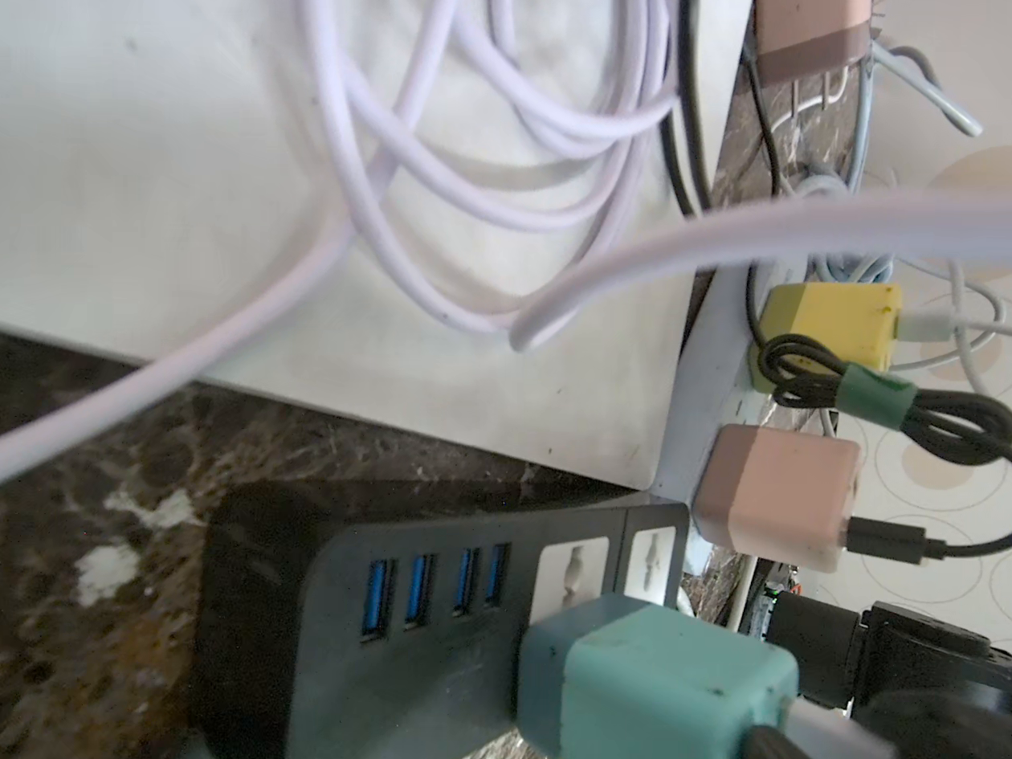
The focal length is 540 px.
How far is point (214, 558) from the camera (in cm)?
9.2
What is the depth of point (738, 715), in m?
0.093
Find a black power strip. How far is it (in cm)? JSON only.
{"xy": [369, 679], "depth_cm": 8.9}
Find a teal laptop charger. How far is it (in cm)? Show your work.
Location: (652, 720)
Opposite edges: (520, 650), (740, 747)
Apparent span = √((740 - 520)² + (747 - 650)²) = 240 px
Physical span ≈ 4.4 cm
Depth = focal length × physical span / apparent span = 540 × 4.4 / 240 = 9.9 cm
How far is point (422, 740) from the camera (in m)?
0.102
